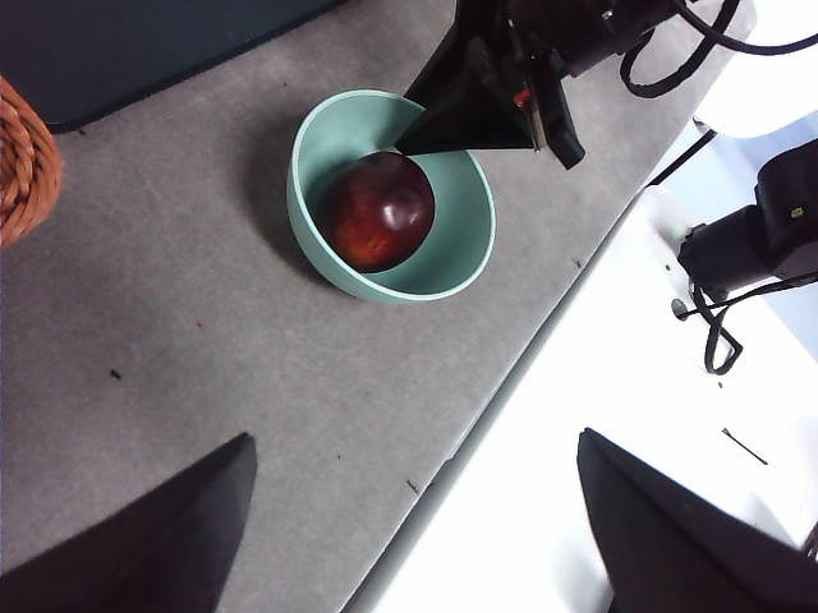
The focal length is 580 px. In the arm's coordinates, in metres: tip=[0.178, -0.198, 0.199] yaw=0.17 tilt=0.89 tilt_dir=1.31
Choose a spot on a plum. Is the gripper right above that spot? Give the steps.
Plum: at (377, 211)
Going straight down, the gripper lands at: (248, 516)
Gap right in the image ≈ 0.037 m
Gap up in the image ≈ 0.144 m
Image right, in the arm's axes = (cos(yaw), sin(yaw)) = (cos(0.17), sin(0.17)) = (0.986, 0.169)
Image up, in the arm's axes = (-sin(yaw), cos(yaw)) = (-0.169, 0.986)
Move = gap right × image right + gap up × image up = 0.037 × (0.986, 0.169) + 0.144 × (-0.169, 0.986) = (0.012, 0.148) m
Target = tip + move = (0.178, -0.198) + (0.012, 0.148) = (0.190, -0.050) m
Length of the move = √(0.012² + 0.148²) = 0.148 m
Lined up (within 0.02 m)? 0.148 ≥ 0.02, so no
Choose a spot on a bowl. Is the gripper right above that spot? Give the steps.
Bowl: at (453, 250)
Going straight down, the gripper lands at: (248, 516)
Gap right in the image ≈ 0.095 m
Gap up in the image ≈ 0.147 m
Image right, in the arm's axes = (cos(yaw), sin(yaw)) = (cos(0.17), sin(0.17)) = (0.986, 0.169)
Image up, in the arm's axes = (-sin(yaw), cos(yaw)) = (-0.169, 0.986)
Move = gap right × image right + gap up × image up = 0.095 × (0.986, 0.169) + 0.147 × (-0.169, 0.986) = (0.069, 0.161) m
Target = tip + move = (0.178, -0.198) + (0.069, 0.161) = (0.247, -0.037) m
Length of the move = √(0.069² + 0.161²) = 0.175 m
Lined up (within 0.02 m)? 0.175 ≥ 0.02, so no
